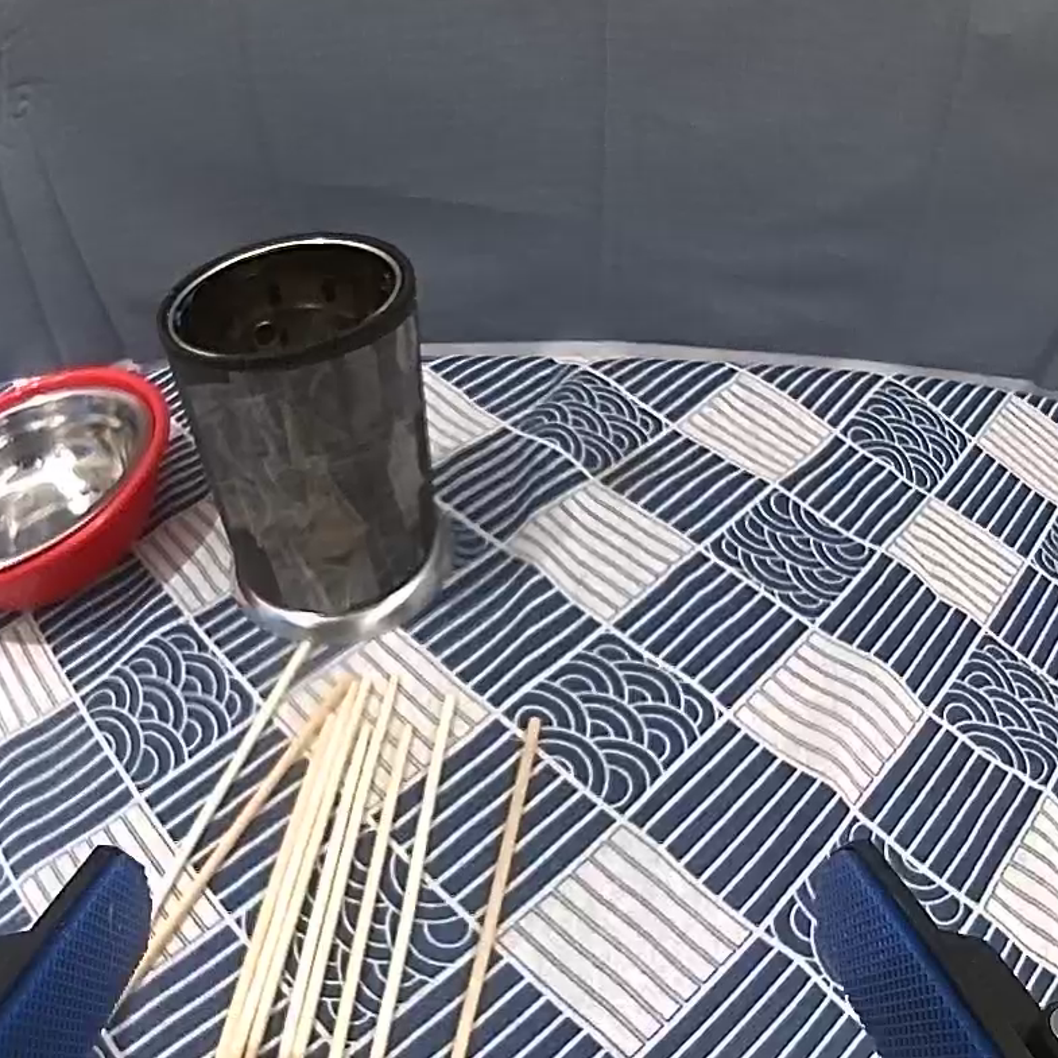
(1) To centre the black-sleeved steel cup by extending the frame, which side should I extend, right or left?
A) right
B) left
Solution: B) left
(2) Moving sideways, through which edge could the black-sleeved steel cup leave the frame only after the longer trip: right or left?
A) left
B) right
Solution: B) right
